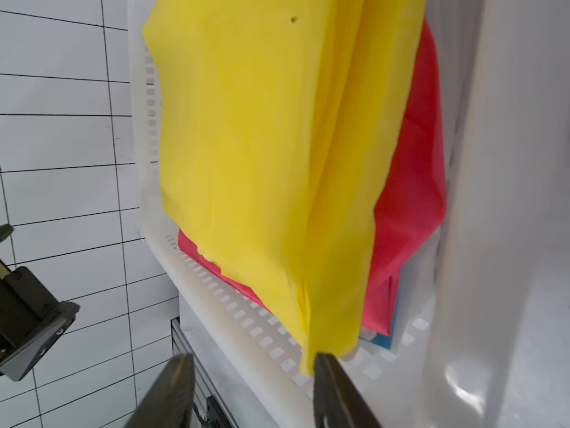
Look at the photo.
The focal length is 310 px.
For this image, determine the depth of the raincoat near 252,109. Answer in cm. Tell me briefly.
Answer: Roughly 12.6 cm.
Estimate the distance between the camera and pixel 242,249. Answer in cm. Tell me briefly.
Answer: Pixel 242,249 sits about 14.3 cm away.
quick q: pixel 528,388 under 33 cm from the cam? Reply YES or NO.
Answer: YES
What depth would a depth sensor at the camera report for pixel 291,403 (cm)? Tell me briefly.
Answer: Approximately 16.4 cm.
Is pixel 84,143 more than 98 cm from where the picture was taken? Reply YES or NO.
Answer: NO
Is pixel 70,147 further away from the camera than pixel 269,82? Reply YES or NO.
Answer: YES
Could you work out the distance between pixel 242,249 and the raincoat near 252,109 (cm)? Tell me briefly.
Answer: I'd say 5.9 cm.
What's the distance to pixel 162,10 from the camera position (cm)? Tell me briefly.
Answer: The depth is 18.2 cm.
